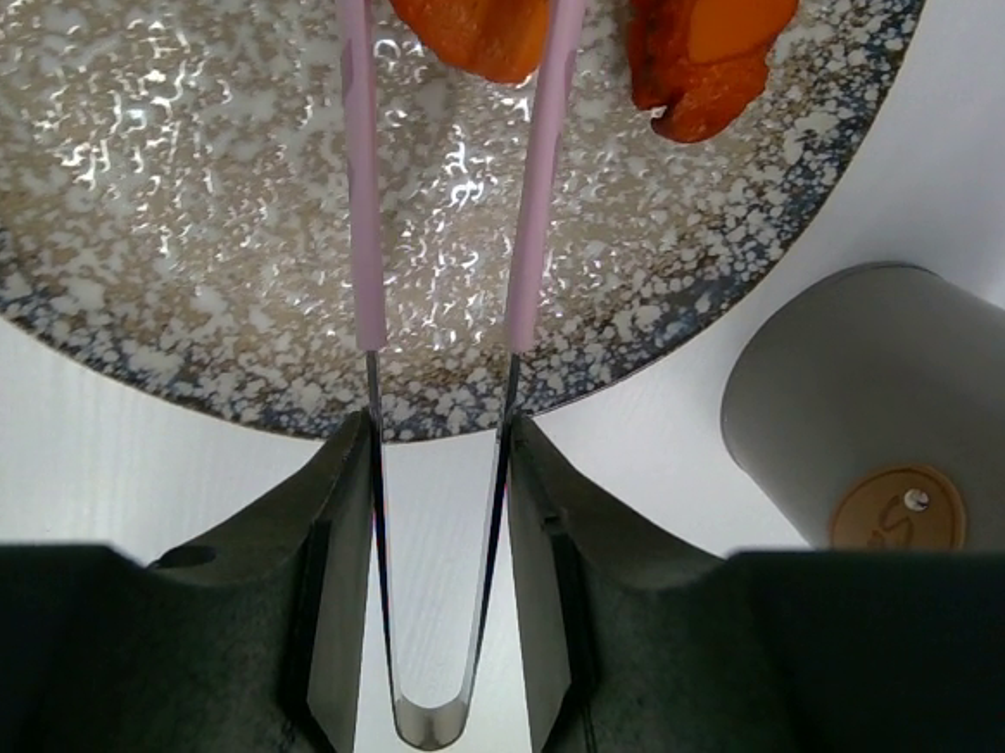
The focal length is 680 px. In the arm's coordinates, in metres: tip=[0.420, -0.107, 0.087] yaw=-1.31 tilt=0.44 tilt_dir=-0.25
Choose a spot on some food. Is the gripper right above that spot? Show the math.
Food: at (712, 18)
Where the gripper would land: (401, 308)
Offset right in the image ≈ 0.070 m
Offset up in the image ≈ 0.082 m
Image right, in the arm's axes = (cos(yaw), sin(yaw)) = (cos(-1.31), sin(-1.31)) = (0.258, -0.966)
Image up, in the arm's axes = (-sin(yaw), cos(yaw)) = (0.966, 0.258)
Move = offset right × image right + offset up × image up = 0.070 × (0.258, -0.966) + 0.082 × (0.966, 0.258) = (0.097, -0.046) m
Target = tip + move = (0.420, -0.107) + (0.097, -0.046) = (0.517, -0.153) m
Length of the move = √(0.097² + (-0.046)²) = 0.107 m
Lined up (within 0.02 m)? 0.107 ≥ 0.02, so no
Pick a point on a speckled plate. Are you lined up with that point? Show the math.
Speckled plate: at (120, 118)
Where the gripper would land: (401, 308)
Offset right in the image ≈ -0.069 m
Offset up in the image ≈ 0.058 m
Image right, in the arm's axes = (cos(yaw), sin(yaw)) = (cos(-1.31), sin(-1.31)) = (0.258, -0.966)
Image up, in the arm's axes = (-sin(yaw), cos(yaw)) = (0.966, 0.258)
Move = offset right × image right + offset up × image up = -0.069 × (0.258, -0.966) + 0.058 × (0.966, 0.258) = (0.038, 0.082) m
Target = tip + move = (0.420, -0.107) + (0.038, 0.082) = (0.458, -0.025) m
Length of the move = √(0.038² + 0.082²) = 0.090 m
Lined up (within 0.02 m)? 0.090 ≥ 0.02, so no
